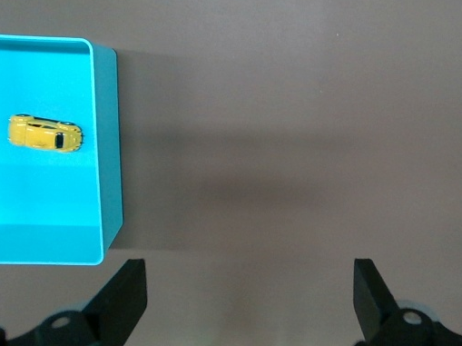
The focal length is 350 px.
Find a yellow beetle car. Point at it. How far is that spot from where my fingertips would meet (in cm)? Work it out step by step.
Where the fingertips would meet: at (251, 265), depth ≈ 16.4 cm
Yellow beetle car: at (44, 133), depth ≈ 52.1 cm
Ahead = object depth − fingertip depth = 52.1 − 16.4 = 35.7 cm
Right of the fingertips ≈ -33.2 cm
Down from the fingertips ≈ -5.9 cm
Distance = √(ahead² + right² + down²) = √(35.7² + (-33.2)² + (-5.9)²) = 49.1 cm
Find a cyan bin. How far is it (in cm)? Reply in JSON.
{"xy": [108, 146], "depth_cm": 52.0}
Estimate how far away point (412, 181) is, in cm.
60.8
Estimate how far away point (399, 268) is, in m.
0.643
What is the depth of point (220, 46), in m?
0.551
